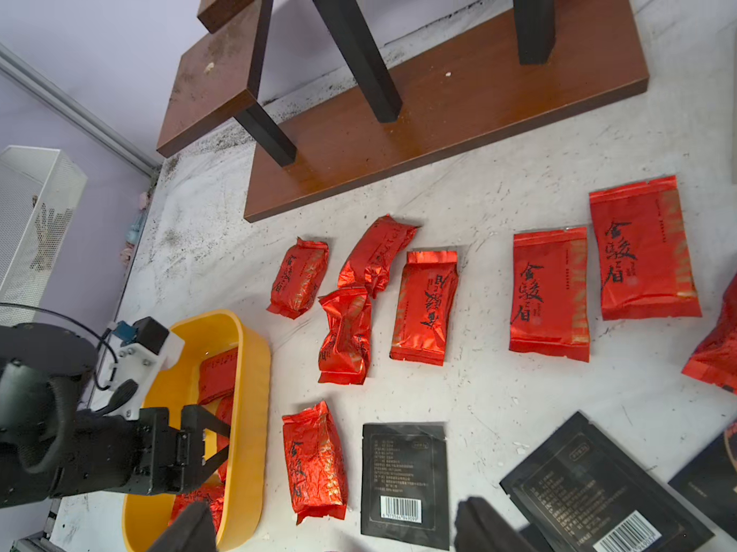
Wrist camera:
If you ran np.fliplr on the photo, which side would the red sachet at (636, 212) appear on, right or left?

Left

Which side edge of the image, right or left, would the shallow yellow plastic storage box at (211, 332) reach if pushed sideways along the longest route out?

Right

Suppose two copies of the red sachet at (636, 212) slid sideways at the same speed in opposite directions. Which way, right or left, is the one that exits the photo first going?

Right

